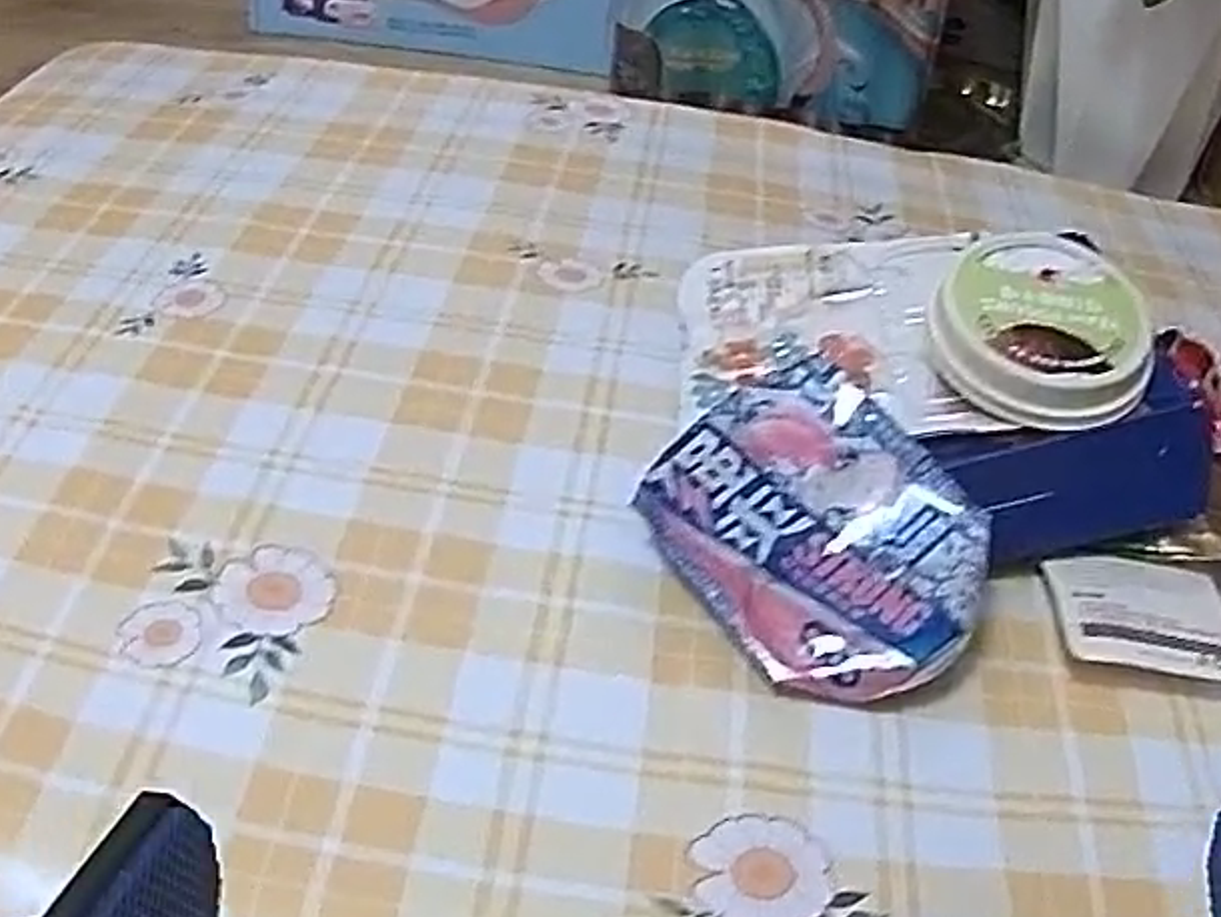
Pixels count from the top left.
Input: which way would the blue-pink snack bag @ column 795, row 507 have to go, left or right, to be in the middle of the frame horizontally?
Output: left
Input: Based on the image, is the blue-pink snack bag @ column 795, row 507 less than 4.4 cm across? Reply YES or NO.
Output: NO
